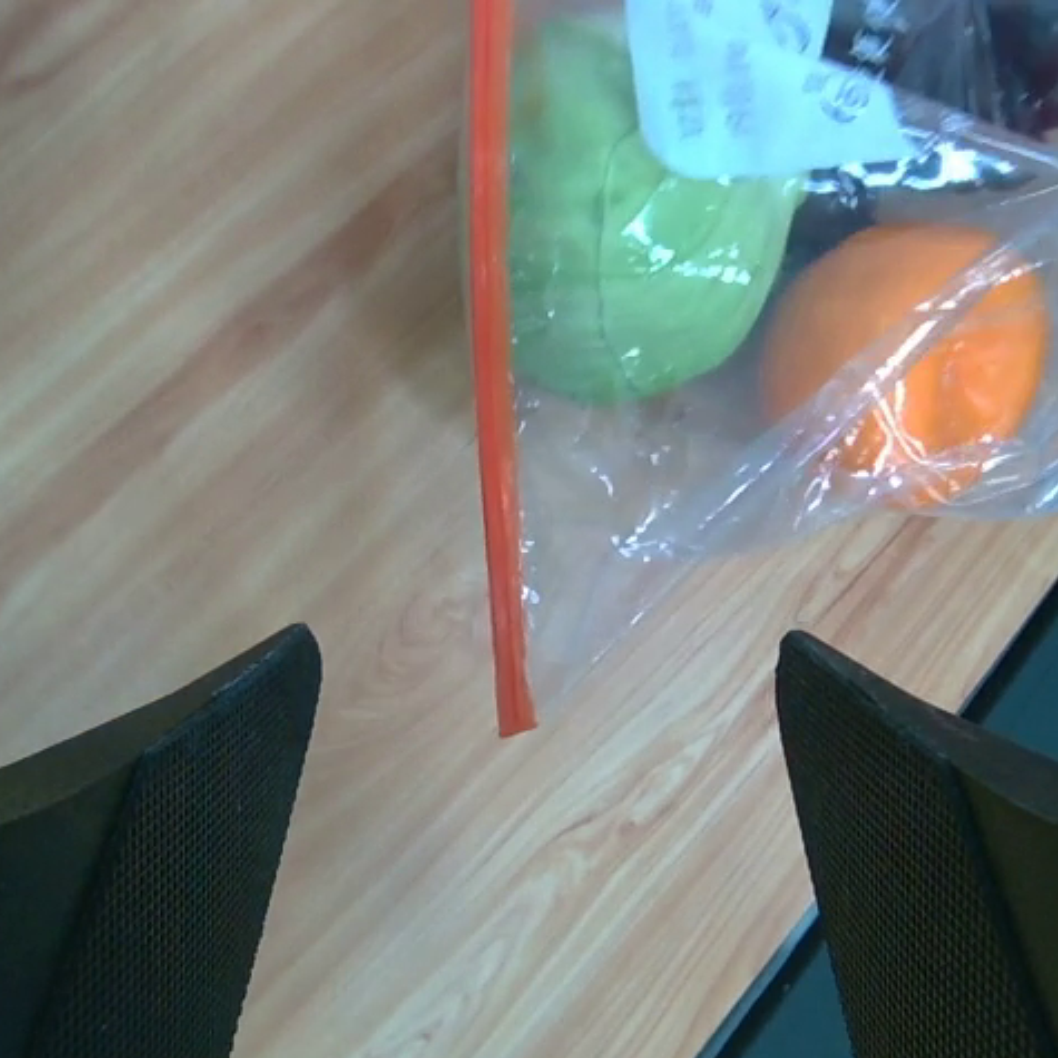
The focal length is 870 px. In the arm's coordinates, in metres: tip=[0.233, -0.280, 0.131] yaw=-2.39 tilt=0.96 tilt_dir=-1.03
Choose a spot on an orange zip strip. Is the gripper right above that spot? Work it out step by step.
Orange zip strip: pixel (504, 569)
Spot straight below the gripper: (509, 652)
Offset right in the picture: about -0.001 m
Offset up in the picture: about 0.017 m
Picture right, in the arm's axes = (cos(yaw), sin(yaw)) = (cos(-2.39), sin(-2.39)) = (-0.731, -0.683)
Picture up, in the arm's axes = (-sin(yaw), cos(yaw)) = (0.683, -0.731)
Move = offset right * picture right + offset up * picture up = -0.001 * (-0.731, -0.683) + 0.017 * (0.683, -0.731) = (0.012, -0.012) m
Goal = tip + move = (0.233, -0.280) + (0.012, -0.012) = (0.245, -0.292) m
Distance to move = sqrt(0.012^2 + (-0.012)^2) = 0.017 m
Lined up (within 0.02 m)? 0.017 < 0.02, so yes
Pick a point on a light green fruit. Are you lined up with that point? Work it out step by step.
Light green fruit: pixel (642, 266)
Spot straight below the gripper: (509, 652)
Offset right in the picture: about 0.032 m
Offset up in the picture: about 0.086 m
Picture right, in the arm's axes = (cos(yaw), sin(yaw)) = (cos(-2.39), sin(-2.39)) = (-0.731, -0.683)
Picture up, in the arm's axes = (-sin(yaw), cos(yaw)) = (0.683, -0.731)
Move = offset right * picture right + offset up * picture up = 0.032 * (-0.731, -0.683) + 0.086 * (0.683, -0.731) = (0.035, -0.085) m
Goal = tip + move = (0.233, -0.280) + (0.035, -0.085) = (0.268, -0.365) m
Distance to move = sqrt(0.035^2 + (-0.085)^2) = 0.092 m
Lined up (within 0.02 m)? 0.092 >= 0.02, so no
